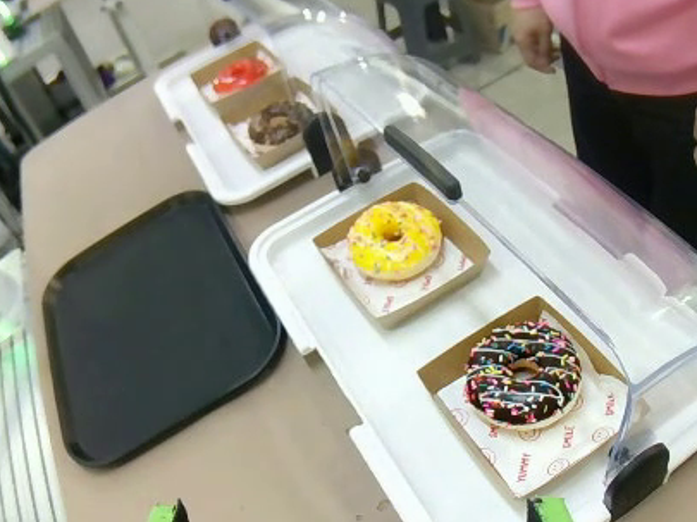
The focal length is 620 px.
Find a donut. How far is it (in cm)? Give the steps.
Location: (525, 366)
Edge pixels: (467, 374), (580, 374)
Span in the image = 580 - 467 = 113 px
Physical span ~ 9.0 cm
Distance from the camera = focal length * physical span / span in the image = 620 * 9.0 / 113 = 49.4 cm
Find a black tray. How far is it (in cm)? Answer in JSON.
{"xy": [162, 326], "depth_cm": 66.3}
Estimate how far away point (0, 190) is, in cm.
218.3
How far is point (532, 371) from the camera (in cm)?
48.1
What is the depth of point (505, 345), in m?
0.500
